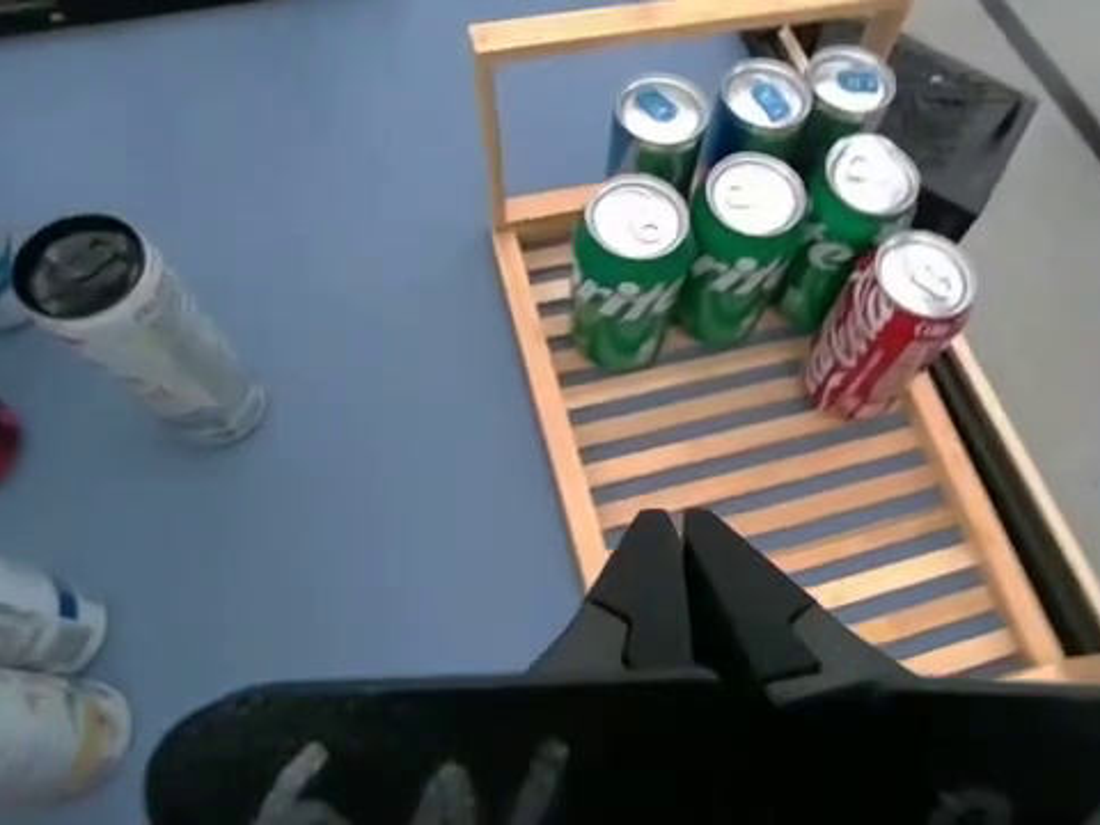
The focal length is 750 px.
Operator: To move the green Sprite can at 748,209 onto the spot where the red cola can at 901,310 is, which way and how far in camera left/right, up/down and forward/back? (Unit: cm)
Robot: right by 7.6, down by 5.6 and back by 1.5
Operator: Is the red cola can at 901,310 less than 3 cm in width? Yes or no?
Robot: no
